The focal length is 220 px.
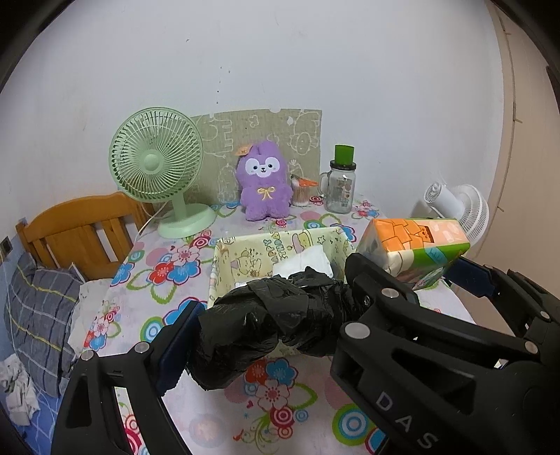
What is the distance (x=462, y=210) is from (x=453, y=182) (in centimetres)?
27.1

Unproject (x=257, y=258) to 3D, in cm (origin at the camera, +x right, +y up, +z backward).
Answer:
(-3.8, -2.1, -33.3)

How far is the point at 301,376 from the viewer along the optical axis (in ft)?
0.77

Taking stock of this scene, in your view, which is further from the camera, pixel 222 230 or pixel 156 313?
pixel 222 230

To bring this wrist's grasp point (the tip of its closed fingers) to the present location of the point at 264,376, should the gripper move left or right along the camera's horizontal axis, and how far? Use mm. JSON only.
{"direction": "left", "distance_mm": 22}

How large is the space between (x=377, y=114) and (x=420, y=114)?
7.88 inches

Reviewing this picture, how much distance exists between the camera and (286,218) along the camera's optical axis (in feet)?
1.86

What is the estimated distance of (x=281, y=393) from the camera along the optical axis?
0.705ft

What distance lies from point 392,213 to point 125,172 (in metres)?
0.90

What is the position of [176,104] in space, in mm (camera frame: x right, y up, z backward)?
(-302, 400, -462)

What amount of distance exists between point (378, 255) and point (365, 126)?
2.180ft

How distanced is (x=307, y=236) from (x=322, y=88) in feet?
1.59

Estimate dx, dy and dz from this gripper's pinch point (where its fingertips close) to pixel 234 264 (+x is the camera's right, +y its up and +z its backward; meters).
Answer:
(-0.075, 0.003, -0.203)

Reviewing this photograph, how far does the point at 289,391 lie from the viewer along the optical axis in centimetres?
21.7

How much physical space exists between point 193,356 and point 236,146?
606 millimetres

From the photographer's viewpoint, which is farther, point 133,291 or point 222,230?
point 222,230

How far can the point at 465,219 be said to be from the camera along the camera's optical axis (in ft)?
1.84

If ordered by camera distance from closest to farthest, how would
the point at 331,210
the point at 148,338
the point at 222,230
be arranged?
1. the point at 148,338
2. the point at 222,230
3. the point at 331,210

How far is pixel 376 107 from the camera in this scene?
548 millimetres

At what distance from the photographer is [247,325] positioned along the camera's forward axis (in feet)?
0.26

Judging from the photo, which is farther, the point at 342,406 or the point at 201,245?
the point at 201,245

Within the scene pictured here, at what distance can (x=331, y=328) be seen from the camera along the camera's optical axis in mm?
87

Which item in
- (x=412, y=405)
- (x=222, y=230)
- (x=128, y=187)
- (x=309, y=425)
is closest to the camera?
(x=412, y=405)

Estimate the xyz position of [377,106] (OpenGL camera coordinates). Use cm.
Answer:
(31.1, 45.0, -54.6)

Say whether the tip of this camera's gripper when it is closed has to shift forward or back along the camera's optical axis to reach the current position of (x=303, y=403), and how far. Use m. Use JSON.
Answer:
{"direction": "forward", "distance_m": 0.074}

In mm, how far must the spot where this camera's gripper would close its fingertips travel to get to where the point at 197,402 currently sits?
204

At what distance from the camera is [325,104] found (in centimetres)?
53.5
